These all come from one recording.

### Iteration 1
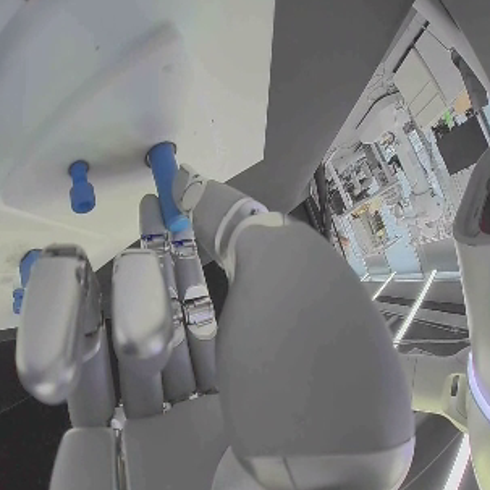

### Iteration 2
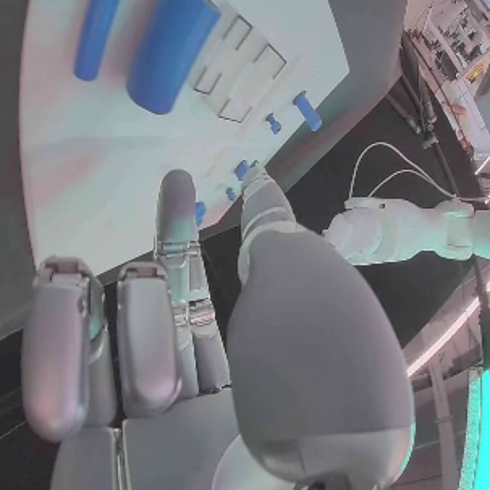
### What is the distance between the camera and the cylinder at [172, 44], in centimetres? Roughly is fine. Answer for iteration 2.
Roughly 9 cm from the viewpoint.

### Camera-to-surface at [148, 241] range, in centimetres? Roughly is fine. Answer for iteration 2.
I'd estimate 34 cm.

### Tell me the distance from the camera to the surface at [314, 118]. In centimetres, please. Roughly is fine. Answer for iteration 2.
Roughly 26 cm.

